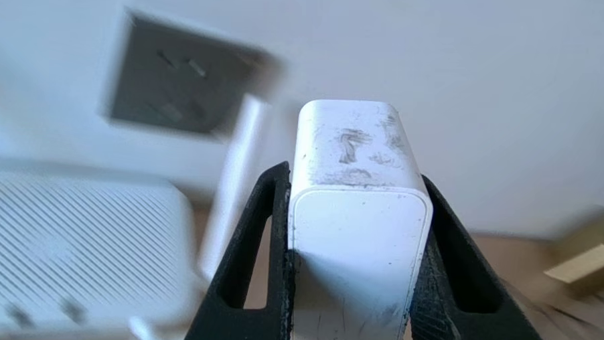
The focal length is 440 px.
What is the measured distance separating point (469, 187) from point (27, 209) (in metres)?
0.467

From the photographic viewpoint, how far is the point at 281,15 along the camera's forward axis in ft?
0.951

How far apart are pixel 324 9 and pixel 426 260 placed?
23.5 cm

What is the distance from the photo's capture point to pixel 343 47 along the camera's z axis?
1.058 feet

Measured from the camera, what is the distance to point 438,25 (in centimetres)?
32.8

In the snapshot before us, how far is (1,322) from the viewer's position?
266 millimetres

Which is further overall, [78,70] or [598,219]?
[598,219]

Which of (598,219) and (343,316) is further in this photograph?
(598,219)

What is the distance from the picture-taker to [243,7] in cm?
28.0

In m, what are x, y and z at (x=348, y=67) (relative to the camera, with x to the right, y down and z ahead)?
(0.036, -0.077, 0.338)

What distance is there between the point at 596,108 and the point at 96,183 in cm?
49.8

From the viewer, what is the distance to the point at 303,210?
9.3cm

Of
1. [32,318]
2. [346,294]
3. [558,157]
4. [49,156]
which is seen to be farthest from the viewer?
[558,157]

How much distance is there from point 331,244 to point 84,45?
24.5cm

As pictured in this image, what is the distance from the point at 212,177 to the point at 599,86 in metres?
0.389

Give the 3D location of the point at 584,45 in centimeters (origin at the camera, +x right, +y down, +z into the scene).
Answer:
(24.5, -10.8, 38.0)

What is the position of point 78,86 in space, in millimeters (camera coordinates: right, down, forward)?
(-150, -56, 298)

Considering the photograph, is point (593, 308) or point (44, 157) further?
point (593, 308)

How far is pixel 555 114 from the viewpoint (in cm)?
45.5

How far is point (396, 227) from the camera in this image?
94 mm

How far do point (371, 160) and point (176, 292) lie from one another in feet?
0.906

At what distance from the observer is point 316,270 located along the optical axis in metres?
0.101

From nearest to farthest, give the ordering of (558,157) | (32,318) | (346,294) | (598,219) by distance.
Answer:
(346,294), (32,318), (558,157), (598,219)
